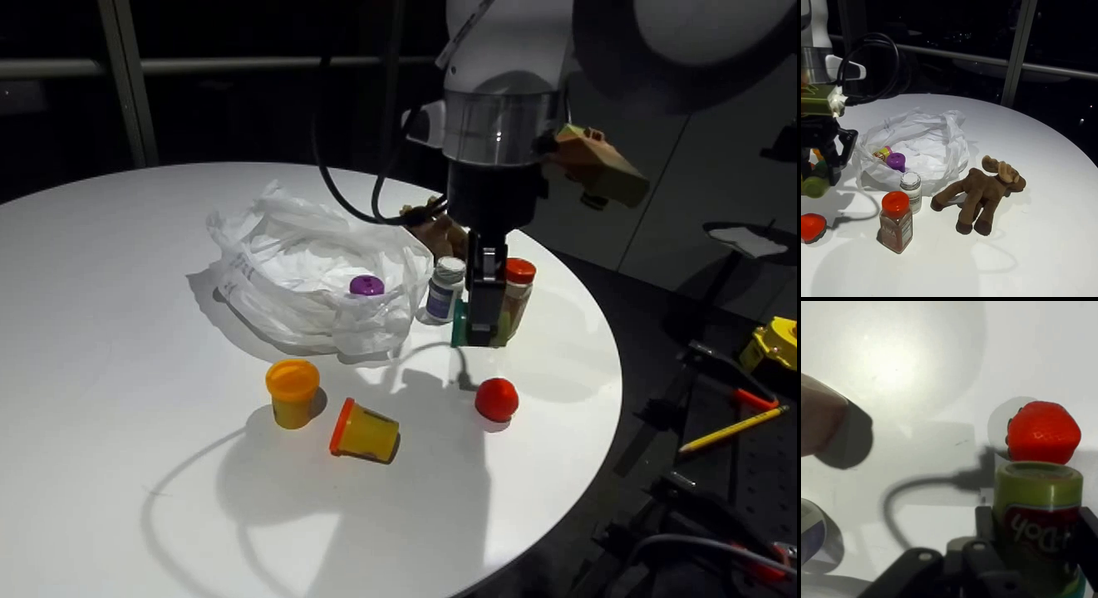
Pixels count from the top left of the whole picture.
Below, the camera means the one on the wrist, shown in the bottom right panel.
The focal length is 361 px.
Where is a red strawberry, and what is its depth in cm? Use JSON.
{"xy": [1044, 432], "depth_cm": 21.2}
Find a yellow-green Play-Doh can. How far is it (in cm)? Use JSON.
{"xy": [1038, 490], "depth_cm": 14.2}
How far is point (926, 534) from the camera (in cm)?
27.1
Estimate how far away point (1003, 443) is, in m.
0.260
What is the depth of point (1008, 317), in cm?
24.5
